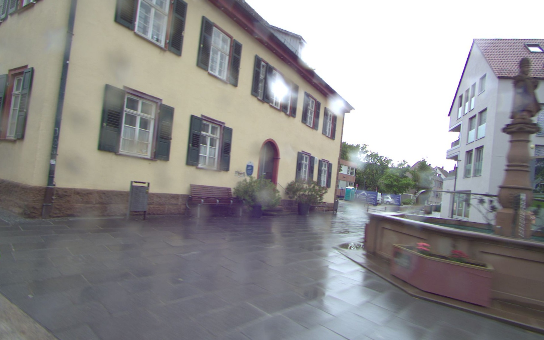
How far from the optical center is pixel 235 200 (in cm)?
1137

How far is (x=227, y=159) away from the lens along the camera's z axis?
10.9 m

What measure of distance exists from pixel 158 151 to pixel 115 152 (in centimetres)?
123

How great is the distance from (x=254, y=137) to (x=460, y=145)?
79.5 feet

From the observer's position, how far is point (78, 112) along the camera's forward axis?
269 inches

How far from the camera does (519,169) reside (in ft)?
21.3

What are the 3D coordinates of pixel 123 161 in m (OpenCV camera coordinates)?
(-3.82, -0.22, 7.73)

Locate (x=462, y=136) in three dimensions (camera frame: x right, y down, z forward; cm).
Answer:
(1796, -307, 2780)

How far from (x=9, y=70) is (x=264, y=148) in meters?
8.68

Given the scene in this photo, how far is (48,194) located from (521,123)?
1029cm

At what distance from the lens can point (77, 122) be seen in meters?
6.84

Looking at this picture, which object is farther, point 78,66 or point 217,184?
point 217,184

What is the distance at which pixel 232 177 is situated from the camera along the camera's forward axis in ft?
37.0

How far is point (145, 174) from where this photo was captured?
8.23 meters

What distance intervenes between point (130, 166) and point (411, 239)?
6.95 m

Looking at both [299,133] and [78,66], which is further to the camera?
[299,133]

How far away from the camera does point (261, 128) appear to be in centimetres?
1267

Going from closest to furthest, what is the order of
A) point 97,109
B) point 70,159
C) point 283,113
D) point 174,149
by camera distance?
point 70,159 < point 97,109 < point 174,149 < point 283,113

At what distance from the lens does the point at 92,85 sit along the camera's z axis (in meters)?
7.06

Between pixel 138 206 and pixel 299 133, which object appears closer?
pixel 138 206

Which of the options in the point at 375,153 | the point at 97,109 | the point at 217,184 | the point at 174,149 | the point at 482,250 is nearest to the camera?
the point at 482,250

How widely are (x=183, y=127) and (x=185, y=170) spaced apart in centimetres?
128

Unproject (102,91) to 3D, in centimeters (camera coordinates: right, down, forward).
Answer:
(-406, -180, 726)
